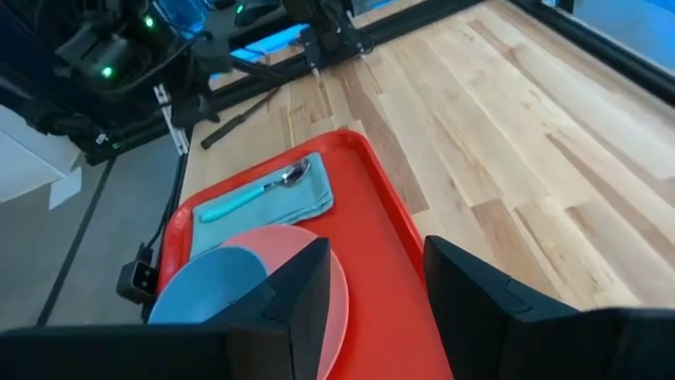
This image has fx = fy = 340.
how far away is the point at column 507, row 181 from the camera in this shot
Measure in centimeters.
The depth is 43.1 cm.
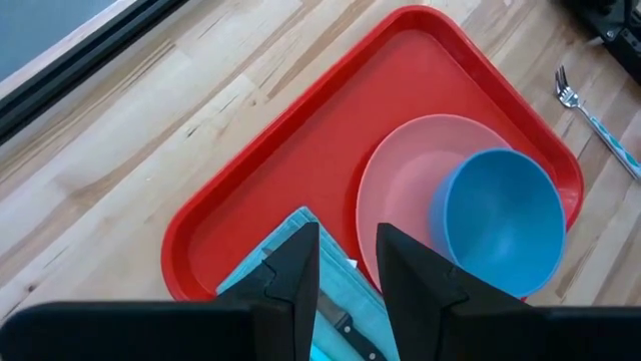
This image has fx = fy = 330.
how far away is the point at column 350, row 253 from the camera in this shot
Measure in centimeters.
The depth is 35.9 cm.
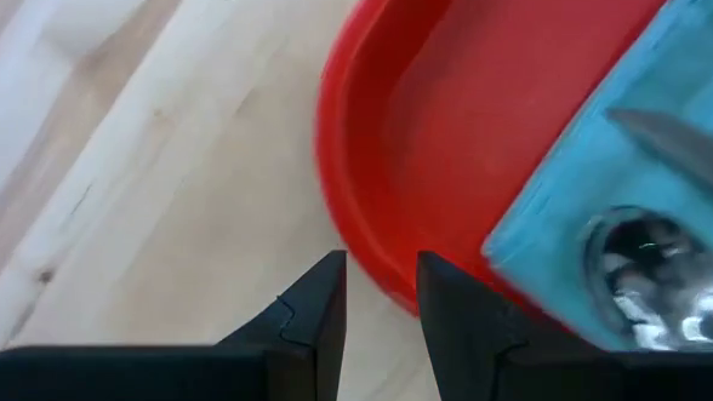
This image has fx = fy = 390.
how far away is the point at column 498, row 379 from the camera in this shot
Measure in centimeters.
The depth is 6.0 cm.
